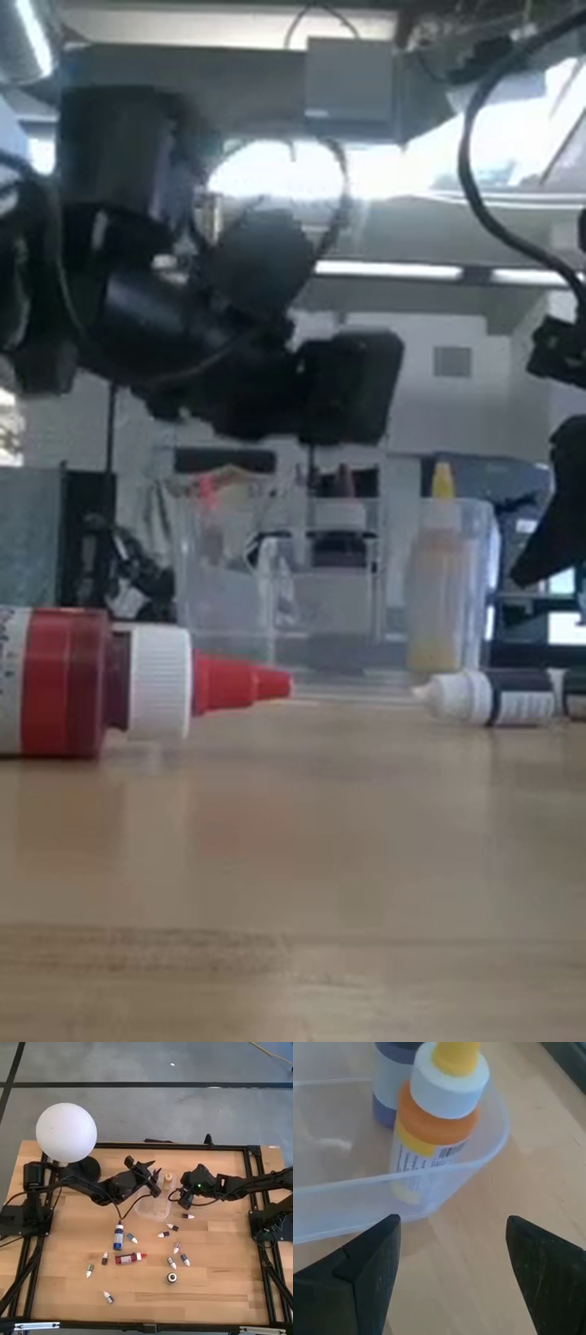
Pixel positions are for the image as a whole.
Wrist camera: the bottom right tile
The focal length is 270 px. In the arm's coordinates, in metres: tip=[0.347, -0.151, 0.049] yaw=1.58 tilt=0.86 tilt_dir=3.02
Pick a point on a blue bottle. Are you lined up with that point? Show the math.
Blue bottle: pixel (391, 1083)
Going straight down, the gripper lands at: (432, 1264)
Offset right in the picture ≈ -0.034 m
Offset up in the picture ≈ 0.100 m
Picture right, in the arm's axes = (cos(yaw), sin(yaw)) = (cos(1.58), sin(1.58)) = (-0.009, 1.000)
Picture up, in the arm's axes = (-sin(yaw), cos(yaw)) = (-1.000, -0.009)
Move = offset right · picture right + offset up · picture up = -0.034 · (-0.009, 1.000) + 0.100 · (-1.000, -0.009) = (-0.100, -0.035) m
Goal = tip + move = (0.347, -0.151) + (-0.100, -0.035) = (0.247, -0.186) m
Distance to move = √((-0.100)² + (-0.035)²) = 0.106 m
Lined up (within 0.02 m)? 0.106 ≥ 0.02, so no
